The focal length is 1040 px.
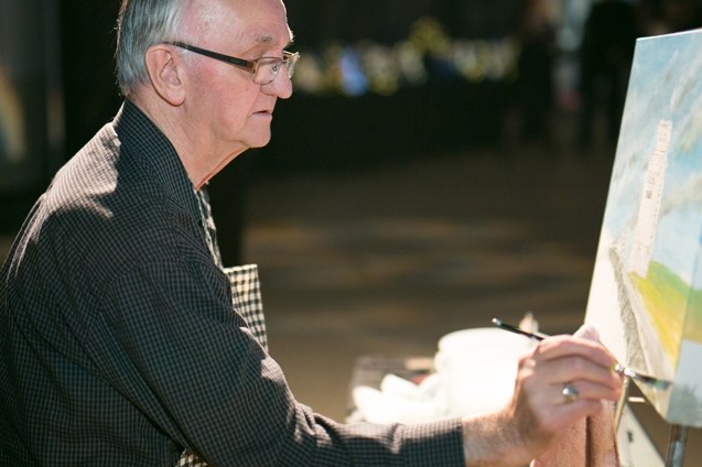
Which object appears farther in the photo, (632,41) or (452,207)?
(632,41)

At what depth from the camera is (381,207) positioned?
7.27 metres

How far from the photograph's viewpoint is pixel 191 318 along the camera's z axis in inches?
45.9

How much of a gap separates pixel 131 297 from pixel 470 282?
3933 millimetres

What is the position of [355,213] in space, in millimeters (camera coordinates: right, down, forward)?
(30, -138, 7039)

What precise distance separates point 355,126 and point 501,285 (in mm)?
4603

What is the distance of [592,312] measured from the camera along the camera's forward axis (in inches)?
60.8

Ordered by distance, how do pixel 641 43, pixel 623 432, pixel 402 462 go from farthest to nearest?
1. pixel 623 432
2. pixel 641 43
3. pixel 402 462

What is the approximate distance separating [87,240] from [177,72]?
0.91ft

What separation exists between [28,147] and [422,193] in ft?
9.61

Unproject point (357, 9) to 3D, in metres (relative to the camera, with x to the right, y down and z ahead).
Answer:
(0.07, -2.27, 10.53)

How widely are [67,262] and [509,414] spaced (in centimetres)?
55

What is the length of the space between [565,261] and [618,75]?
4985mm

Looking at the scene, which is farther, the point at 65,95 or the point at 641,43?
the point at 65,95

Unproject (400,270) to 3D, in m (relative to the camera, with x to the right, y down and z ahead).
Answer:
(0.25, 0.19, 5.33)

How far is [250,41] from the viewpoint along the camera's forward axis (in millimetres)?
1370

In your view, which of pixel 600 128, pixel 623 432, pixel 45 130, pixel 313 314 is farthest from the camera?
pixel 600 128

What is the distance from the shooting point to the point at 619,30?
9.77m

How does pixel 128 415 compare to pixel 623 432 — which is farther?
pixel 623 432

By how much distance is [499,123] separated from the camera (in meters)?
11.2

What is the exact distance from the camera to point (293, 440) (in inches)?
45.8

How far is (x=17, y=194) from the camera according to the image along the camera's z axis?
6774 millimetres

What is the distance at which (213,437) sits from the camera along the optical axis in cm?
116
